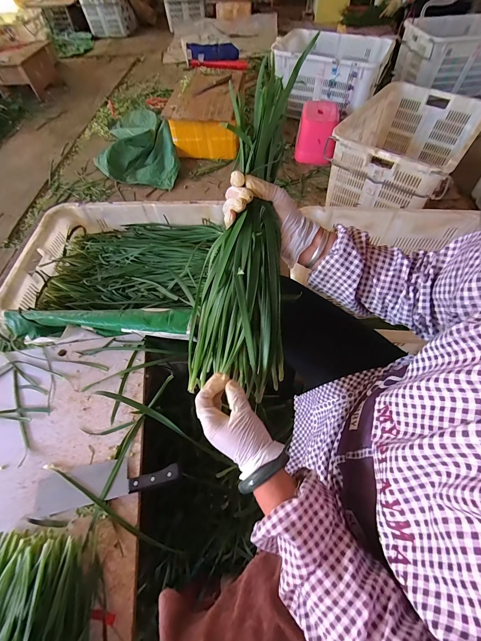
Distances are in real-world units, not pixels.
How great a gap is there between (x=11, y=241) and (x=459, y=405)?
1921mm

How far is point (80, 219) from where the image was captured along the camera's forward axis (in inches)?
41.20

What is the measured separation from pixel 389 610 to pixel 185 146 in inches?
89.96

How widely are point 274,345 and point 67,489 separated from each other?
485 mm

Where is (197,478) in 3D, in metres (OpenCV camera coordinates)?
(-0.101, 0.379, 0.690)

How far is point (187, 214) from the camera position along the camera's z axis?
1.027 metres

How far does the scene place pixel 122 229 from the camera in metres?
1.081

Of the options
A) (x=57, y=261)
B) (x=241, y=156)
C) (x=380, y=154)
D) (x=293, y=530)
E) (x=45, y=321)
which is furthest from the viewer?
(x=380, y=154)

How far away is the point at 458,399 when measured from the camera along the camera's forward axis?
9.95 inches

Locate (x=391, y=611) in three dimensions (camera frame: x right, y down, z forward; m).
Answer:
(0.140, 0.269, 0.265)

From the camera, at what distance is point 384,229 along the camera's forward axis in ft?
3.153

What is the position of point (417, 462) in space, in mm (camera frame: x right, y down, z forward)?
(154, 124, 249)

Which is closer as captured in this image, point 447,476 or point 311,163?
point 447,476

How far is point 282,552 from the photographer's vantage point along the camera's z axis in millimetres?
313

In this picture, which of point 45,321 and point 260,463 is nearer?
point 260,463

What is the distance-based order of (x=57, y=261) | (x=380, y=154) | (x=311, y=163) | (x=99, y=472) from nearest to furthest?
1. (x=99, y=472)
2. (x=57, y=261)
3. (x=380, y=154)
4. (x=311, y=163)

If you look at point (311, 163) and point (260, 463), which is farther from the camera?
point (311, 163)

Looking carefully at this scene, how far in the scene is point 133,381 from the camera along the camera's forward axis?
67.1cm

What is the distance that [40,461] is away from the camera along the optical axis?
1.919ft

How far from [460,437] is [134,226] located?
1.100 m

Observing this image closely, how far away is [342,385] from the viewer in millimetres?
530

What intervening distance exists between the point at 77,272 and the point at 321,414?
0.867 meters

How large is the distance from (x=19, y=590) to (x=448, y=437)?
59.2 centimetres
